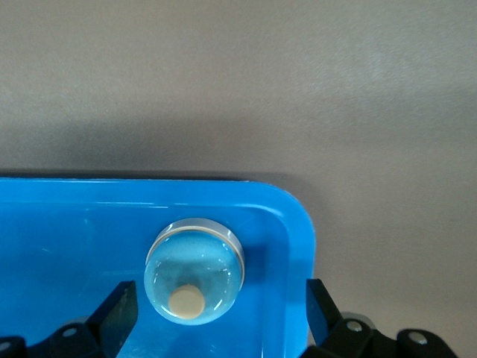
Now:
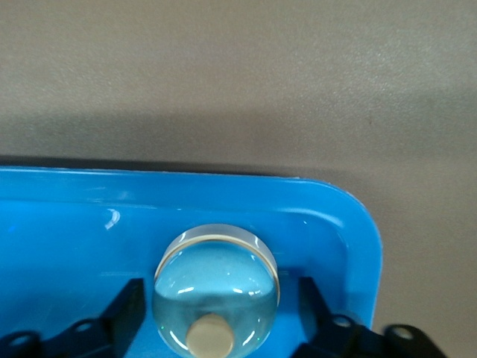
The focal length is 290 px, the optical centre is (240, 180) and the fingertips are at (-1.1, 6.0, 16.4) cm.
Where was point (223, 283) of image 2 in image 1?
[196, 261]
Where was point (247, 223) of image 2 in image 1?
[217, 216]
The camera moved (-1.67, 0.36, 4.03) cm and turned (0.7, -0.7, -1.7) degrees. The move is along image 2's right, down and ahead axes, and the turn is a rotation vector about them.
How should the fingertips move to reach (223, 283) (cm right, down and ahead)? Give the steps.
In image 1: (196, 261)
Lens distortion: small
Corrected for the turn = (196, 261) rotated by (-0.7, 0.7, 1.7) degrees = (197, 263)
Disparity in x = 197 − 223 = -26 px
Pixels from centre = 197 − 240 = -43 px
Depth = (focal length × move right − pixels from centre × move ahead) / disparity = (290 × (-1.67) − (-43) × 4.03) / (-26) = (-484.3 − (-173.29)) / (-26) = -311.01 / (-26) = 12.0 cm
Right of the camera = (x − centre x) × depth / focal length = (223 − 240) × 12.0 / 290 = -0.7 cm
Down from the camera = (y − centre y) × depth / focal length = (283 − 180) × 12.0 / 290 = 4.3 cm
Offset = (right, down, depth) − fingertips = (-0.7, 4.3, 12.0) − (-1.1, 6.0, 16.4) = (0.4, -1.7, -4.4) cm
Between the fingers? no
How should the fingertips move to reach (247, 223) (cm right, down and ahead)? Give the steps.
In image 1: (217, 216)
Lens distortion: small
Corrected for the turn = (217, 216) rotated by (-0.7, 0.7, 1.7) degrees = (219, 219)
Disparity in x = 219 − 247 = -28 px
Pixels from centre = 219 − 240 = -21 px
Depth = (focal length × move right − pixels from centre × move ahead) / disparity = (290 × (-1.67) − (-21) × 4.03) / (-28) = (-484.3 − (-84.63)) / (-28) = -399.67 / (-28) = 14.3 cm
Right of the camera = (x − centre x) × depth / focal length = (247 − 240) × 14.3 / 290 = 0.3 cm
Down from the camera = (y − centre y) × depth / focal length = (223 − 180) × 14.3 / 290 = 2.1 cm
Offset = (right, down, depth) − fingertips = (0.3, 2.1, 14.3) − (-1.1, 6.0, 16.4) = (1.4, -3.9, -2.1) cm
Between the fingers? no
